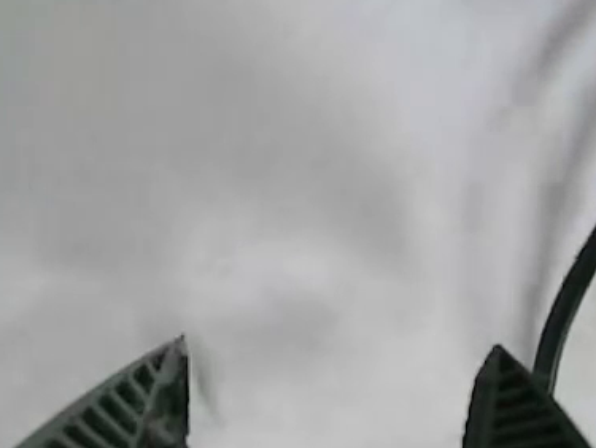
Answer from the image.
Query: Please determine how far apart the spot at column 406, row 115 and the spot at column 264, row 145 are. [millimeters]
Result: around 26 mm
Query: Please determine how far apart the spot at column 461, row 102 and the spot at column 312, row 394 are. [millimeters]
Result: around 62 mm
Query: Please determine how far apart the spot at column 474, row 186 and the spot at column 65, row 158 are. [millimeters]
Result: around 75 mm
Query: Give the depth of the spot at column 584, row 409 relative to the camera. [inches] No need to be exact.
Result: around 6 in
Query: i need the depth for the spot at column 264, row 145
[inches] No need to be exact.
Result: around 5 in
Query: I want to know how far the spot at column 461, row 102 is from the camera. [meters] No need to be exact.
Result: around 0.13 m
